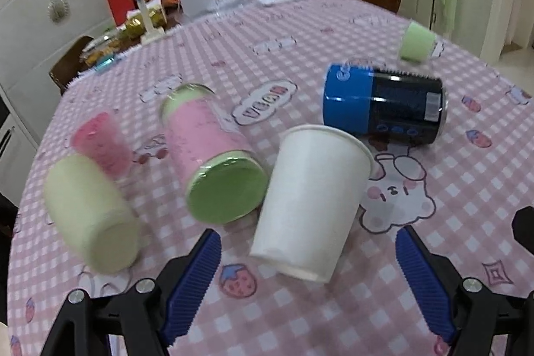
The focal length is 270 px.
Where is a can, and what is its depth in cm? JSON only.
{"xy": [385, 103], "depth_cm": 21.5}
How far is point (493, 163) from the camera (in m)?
0.23
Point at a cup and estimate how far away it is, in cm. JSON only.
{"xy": [311, 200], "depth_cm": 15.2}
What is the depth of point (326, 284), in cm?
17.0
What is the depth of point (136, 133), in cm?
30.5
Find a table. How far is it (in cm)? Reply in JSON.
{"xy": [500, 148], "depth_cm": 23.7}
